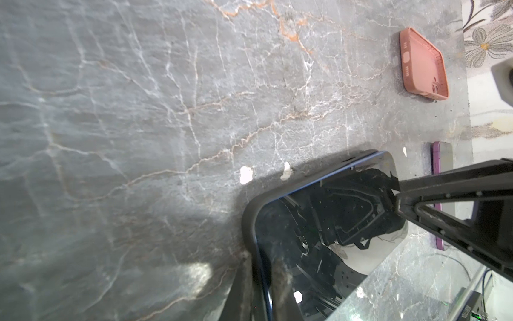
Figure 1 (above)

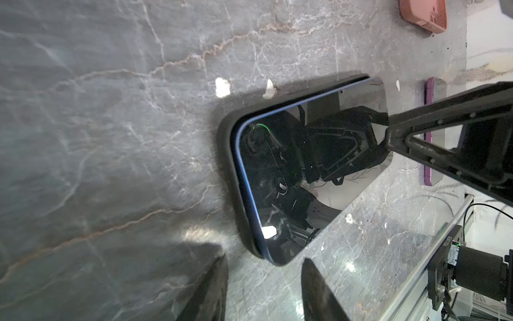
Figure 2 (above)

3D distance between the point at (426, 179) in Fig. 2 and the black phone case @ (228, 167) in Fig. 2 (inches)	13
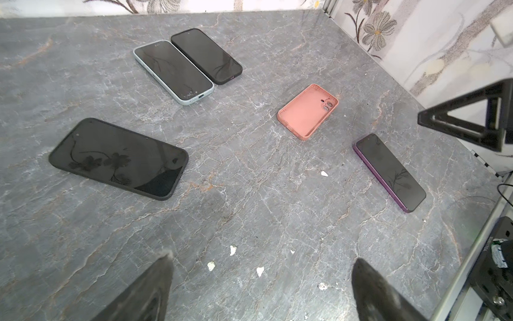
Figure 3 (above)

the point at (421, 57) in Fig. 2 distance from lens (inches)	10
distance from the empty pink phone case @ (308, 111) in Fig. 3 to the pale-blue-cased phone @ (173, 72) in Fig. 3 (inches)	11
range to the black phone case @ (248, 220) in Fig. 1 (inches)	4
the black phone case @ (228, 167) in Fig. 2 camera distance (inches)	4
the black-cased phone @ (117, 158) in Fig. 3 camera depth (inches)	11
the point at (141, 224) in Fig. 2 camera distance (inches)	3
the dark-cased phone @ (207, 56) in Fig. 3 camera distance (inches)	16
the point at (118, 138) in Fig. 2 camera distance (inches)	3
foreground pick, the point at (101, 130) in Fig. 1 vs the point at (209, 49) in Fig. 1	point at (101, 130) in Fig. 1
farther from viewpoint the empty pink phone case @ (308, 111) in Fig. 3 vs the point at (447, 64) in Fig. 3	point at (447, 64) in Fig. 3
